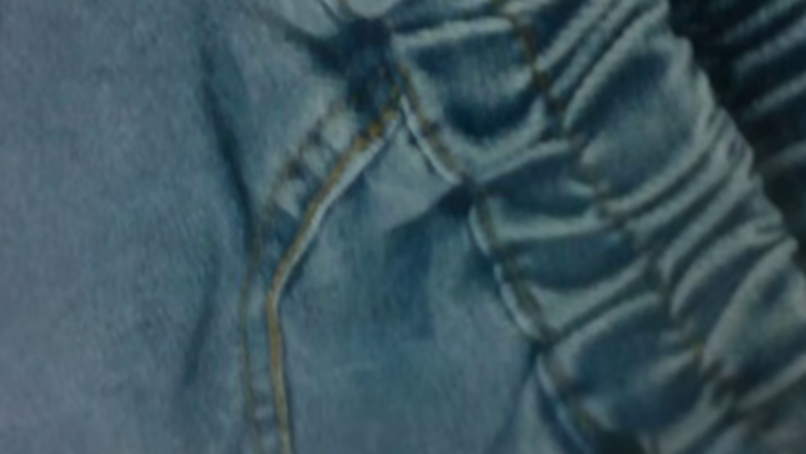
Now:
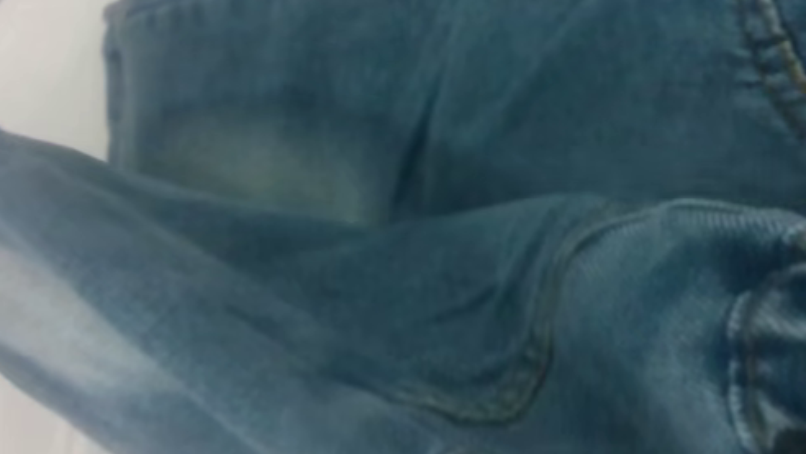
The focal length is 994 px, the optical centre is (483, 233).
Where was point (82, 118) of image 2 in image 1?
out of view
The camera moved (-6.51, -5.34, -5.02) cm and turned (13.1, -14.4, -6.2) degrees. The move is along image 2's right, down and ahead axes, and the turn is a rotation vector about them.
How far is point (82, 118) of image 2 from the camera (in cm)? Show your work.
Same point in image 1: out of view, so can't triangulate
Depth by eye: about 53.8 cm
